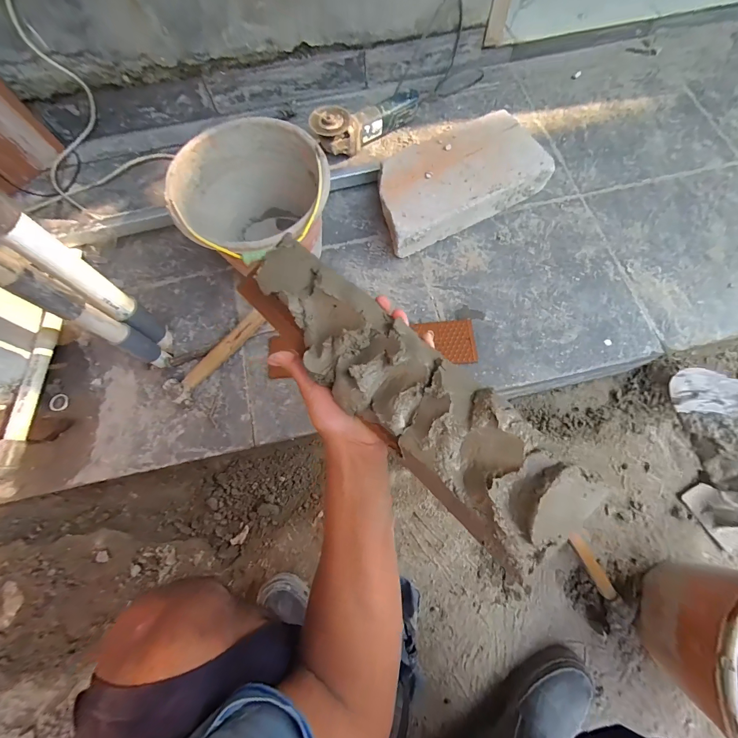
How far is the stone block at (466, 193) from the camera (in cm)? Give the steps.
Endpoints: (388, 229), (548, 153)
True size: about 39.2 cm
Size in the image = sqrt((548 - 388)^2 + (229 - 153)^2) = 177 px
Focal length: about 340 px
Depth = focal length * true size / size in the image = 340 * 39.2 / 177 = 75.3 cm
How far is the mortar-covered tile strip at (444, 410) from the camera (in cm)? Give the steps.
Endpoints: (277, 243), (587, 553)
True size: about 38.9 cm
Size in the image = sqrt((587 - 277)^2 + (553 - 243)^2) = 438 px
Depth = focal length * true size / size in the image = 340 * 38.9 / 438 = 30.2 cm
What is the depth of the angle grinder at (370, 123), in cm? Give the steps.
Endpoints: (308, 125), (418, 104)
True size: about 26.8 cm
Size in the image = sqrt((418 - 308)^2 + (125 - 104)^2) = 112 px
Depth = focal length * true size / size in the image = 340 * 26.8 / 112 = 81.4 cm
